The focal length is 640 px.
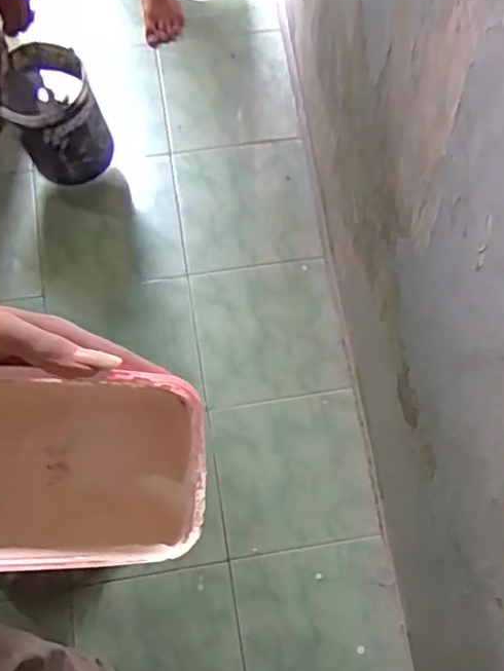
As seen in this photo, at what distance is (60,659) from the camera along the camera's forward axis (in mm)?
920

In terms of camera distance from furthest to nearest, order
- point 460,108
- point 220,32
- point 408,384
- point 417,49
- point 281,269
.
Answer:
point 220,32 → point 281,269 → point 408,384 → point 417,49 → point 460,108

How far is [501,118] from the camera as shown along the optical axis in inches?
21.17

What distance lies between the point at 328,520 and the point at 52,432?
853 mm

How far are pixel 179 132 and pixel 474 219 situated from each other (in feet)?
3.282

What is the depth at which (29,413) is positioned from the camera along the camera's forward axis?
42.6cm

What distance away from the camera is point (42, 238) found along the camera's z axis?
144.9 centimetres

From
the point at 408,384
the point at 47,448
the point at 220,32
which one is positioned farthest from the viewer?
the point at 220,32

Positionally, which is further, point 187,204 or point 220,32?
point 220,32

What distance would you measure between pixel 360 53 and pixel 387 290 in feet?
1.255

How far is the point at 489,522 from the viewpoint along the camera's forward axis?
2.117 feet

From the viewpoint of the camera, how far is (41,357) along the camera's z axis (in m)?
0.352

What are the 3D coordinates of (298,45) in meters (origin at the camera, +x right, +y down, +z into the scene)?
(0.103, -0.604, 1.435)

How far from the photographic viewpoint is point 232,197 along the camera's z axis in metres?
1.440

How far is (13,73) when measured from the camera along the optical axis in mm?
1321

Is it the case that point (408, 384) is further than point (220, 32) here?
No

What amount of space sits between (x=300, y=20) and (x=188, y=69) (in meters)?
0.281

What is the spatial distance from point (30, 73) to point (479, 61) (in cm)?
100.2

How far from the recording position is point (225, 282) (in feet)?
4.468

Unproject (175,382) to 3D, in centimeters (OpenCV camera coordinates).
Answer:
(-4.5, 2.9, 38.4)

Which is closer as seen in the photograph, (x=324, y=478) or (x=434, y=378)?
(x=434, y=378)

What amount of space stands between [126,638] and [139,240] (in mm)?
809

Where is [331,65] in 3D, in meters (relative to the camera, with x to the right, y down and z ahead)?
(0.152, -0.496, 1.256)
